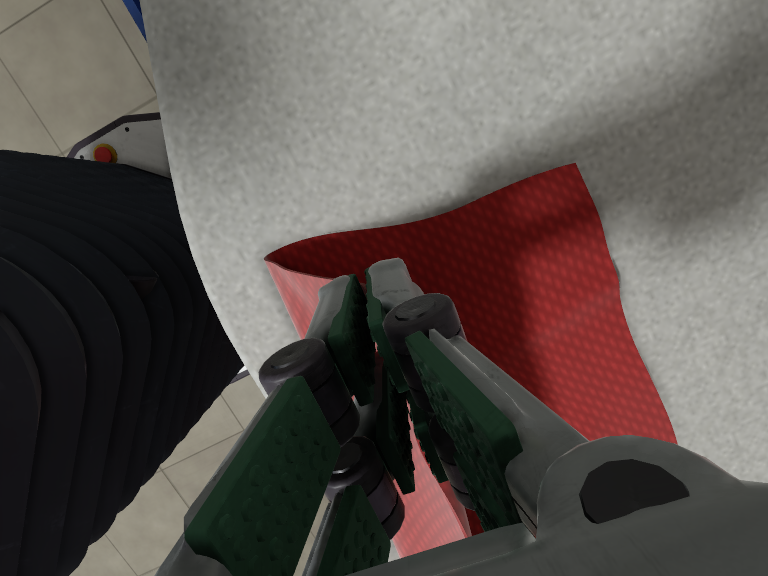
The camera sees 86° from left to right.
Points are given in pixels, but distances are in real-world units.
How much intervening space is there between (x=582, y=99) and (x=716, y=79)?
0.069 m

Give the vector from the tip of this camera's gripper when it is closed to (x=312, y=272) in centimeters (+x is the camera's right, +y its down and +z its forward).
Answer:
(-4.3, -3.0, 10.8)

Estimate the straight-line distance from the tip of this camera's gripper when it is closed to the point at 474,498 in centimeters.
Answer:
5.4

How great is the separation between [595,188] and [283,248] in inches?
6.95

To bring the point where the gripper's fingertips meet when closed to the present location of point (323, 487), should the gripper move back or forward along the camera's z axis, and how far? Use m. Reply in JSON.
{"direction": "back", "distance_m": 0.050}

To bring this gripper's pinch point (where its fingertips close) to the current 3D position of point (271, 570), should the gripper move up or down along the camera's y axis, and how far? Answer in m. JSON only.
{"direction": "down", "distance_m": 0.020}

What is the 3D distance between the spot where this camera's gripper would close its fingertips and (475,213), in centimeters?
12.7

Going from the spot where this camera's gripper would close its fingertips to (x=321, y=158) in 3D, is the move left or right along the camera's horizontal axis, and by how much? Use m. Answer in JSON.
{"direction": "left", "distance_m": 0.036}

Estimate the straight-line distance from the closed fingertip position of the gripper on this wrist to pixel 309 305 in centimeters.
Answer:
8.6

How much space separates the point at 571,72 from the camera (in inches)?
8.36

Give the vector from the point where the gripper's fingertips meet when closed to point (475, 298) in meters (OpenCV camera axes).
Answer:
(0.052, -0.015, 0.109)

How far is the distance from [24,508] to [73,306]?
0.120 m

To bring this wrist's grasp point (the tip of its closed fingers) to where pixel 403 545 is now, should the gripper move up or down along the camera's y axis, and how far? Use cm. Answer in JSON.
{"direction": "down", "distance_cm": 13.6}

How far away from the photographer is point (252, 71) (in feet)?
0.698

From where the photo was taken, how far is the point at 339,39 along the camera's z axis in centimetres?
20.9

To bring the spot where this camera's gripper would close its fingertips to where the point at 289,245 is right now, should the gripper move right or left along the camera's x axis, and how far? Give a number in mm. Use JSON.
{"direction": "left", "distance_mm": 55}

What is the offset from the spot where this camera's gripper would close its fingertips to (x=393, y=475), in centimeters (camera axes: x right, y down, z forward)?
(0.1, 2.7, -2.1)

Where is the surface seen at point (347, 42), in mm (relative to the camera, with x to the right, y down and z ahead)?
(-19, -126, 210)

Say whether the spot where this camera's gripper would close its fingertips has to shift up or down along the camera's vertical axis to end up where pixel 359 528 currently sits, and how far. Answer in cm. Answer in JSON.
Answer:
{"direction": "down", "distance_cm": 2.9}

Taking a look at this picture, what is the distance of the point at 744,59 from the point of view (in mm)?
211
